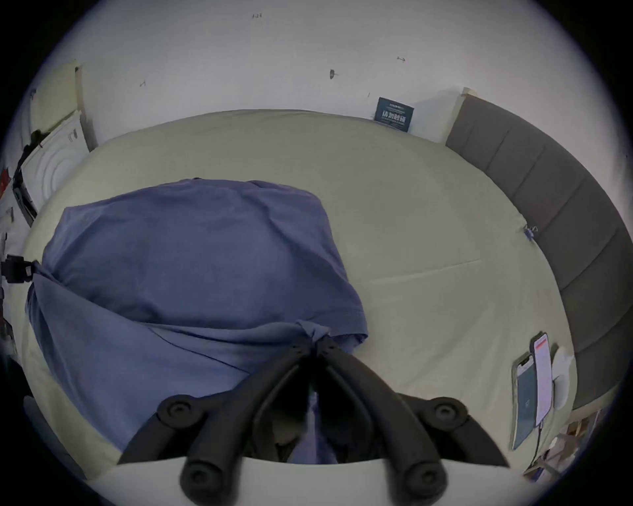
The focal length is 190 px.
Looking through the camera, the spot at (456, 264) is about 19.9 centimeters away.
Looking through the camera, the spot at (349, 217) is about 22.4 centimeters away.
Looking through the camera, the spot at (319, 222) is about 19.0 centimeters away.
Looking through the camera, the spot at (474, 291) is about 17.7 centimeters away.
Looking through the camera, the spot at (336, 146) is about 37.0 centimeters away.
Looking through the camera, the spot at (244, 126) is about 43.5 centimeters away.
